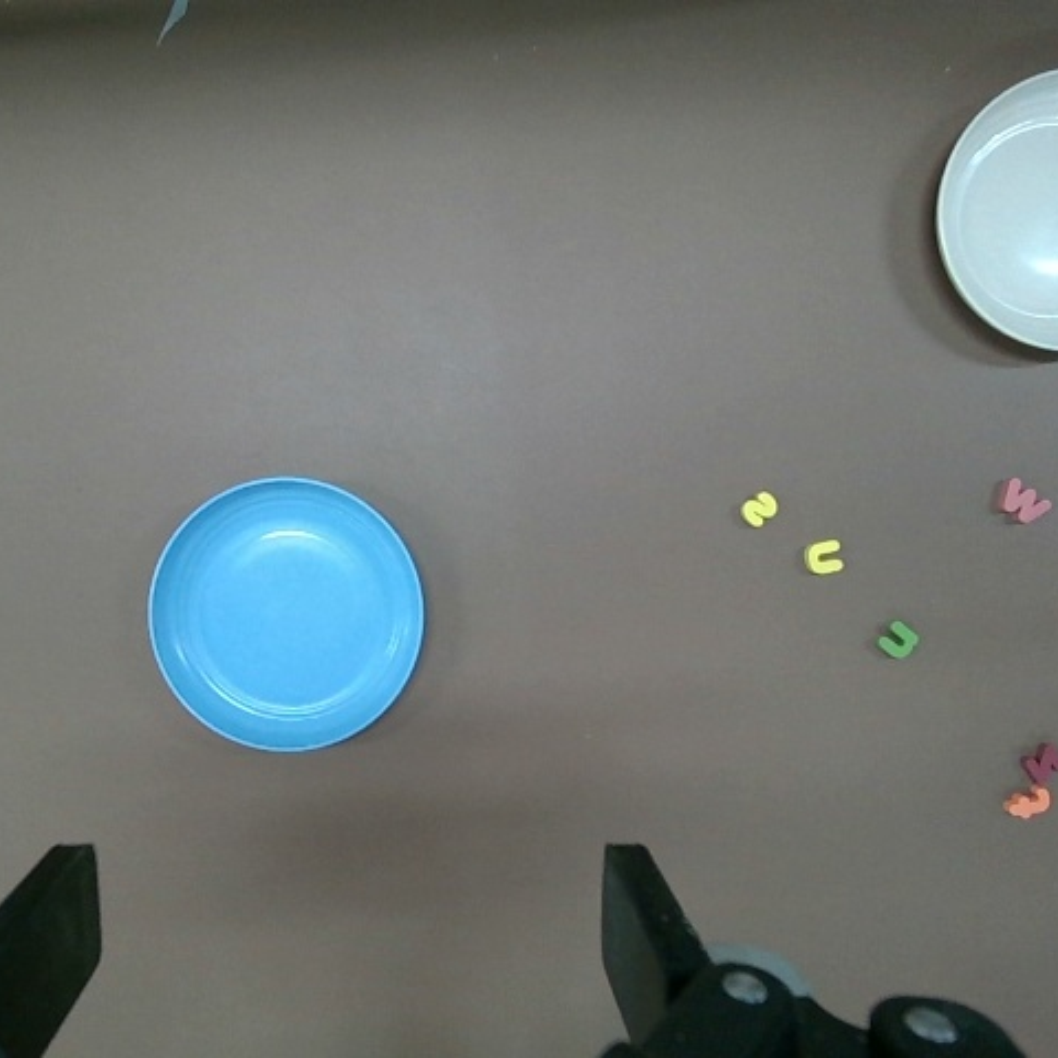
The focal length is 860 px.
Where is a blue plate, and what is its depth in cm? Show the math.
Position in the image: (285, 611)
Endpoints: (148, 614), (422, 614)
Size in pixels = 422 - 148 = 274 px
True size ≈ 19.7 cm
Distance from the camera = focal length × true size / size in pixels = 860 × 19.7 / 274 = 61.8 cm
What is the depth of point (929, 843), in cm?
63.8
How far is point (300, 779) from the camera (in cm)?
64.2
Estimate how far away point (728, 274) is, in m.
0.623
